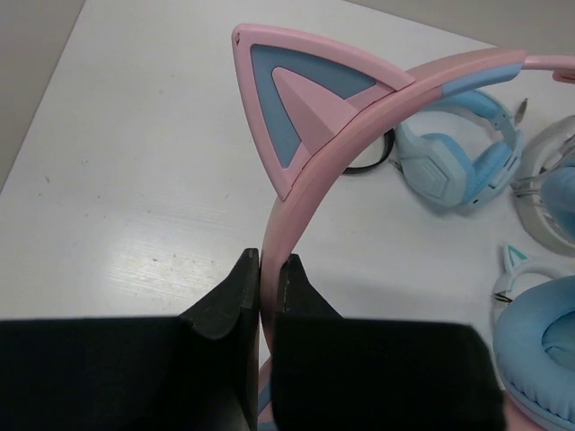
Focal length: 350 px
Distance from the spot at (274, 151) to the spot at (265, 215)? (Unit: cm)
40.5 cm
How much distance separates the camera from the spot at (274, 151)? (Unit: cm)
10.9 cm
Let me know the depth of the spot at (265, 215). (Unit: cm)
51.2 cm
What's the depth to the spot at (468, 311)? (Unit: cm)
52.8 cm
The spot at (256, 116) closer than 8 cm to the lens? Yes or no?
No
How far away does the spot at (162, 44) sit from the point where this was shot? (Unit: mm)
556 mm
